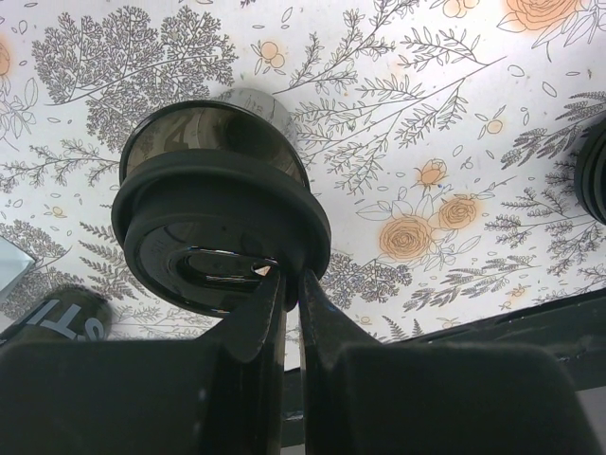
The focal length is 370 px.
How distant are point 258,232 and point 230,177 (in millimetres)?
22

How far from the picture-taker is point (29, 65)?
0.238 m

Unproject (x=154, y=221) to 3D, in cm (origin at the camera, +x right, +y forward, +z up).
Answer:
(-4.9, 13.0, 0.3)

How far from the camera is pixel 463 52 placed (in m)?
0.214

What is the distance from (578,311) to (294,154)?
1.001 feet

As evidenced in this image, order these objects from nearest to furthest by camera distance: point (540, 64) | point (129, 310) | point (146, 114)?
1. point (540, 64)
2. point (146, 114)
3. point (129, 310)

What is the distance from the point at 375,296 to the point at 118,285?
230mm

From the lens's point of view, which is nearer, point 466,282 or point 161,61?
point 161,61

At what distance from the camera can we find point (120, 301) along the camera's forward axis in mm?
346

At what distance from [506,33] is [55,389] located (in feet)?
0.846

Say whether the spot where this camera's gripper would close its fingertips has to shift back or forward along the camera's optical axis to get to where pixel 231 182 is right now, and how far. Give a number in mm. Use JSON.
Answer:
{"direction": "back", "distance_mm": 21}

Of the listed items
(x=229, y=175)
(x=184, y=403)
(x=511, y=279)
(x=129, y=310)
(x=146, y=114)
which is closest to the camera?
(x=184, y=403)

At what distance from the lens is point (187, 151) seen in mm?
125

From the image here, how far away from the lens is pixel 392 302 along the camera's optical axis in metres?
0.322

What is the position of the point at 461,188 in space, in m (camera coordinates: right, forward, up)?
(0.117, 0.260, 0.030)

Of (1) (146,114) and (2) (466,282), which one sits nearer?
(1) (146,114)

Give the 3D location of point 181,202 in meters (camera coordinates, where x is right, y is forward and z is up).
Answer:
(-0.039, 0.127, 0.010)

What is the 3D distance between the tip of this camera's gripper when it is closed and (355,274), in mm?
167

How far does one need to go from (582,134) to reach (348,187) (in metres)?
0.151

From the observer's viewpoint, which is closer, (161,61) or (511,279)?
(161,61)

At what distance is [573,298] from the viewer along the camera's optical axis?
304 millimetres

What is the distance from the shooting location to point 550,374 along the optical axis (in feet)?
0.102

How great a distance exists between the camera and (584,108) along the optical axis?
22.6 cm

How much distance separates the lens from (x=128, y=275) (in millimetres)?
327

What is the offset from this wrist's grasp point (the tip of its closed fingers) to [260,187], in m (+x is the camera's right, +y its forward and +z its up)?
(-0.011, -0.020, 0.033)

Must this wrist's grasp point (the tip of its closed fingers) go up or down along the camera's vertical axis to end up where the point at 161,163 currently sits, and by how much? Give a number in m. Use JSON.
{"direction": "up", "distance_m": 0.041}

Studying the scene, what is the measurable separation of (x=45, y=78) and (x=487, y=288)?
0.361m
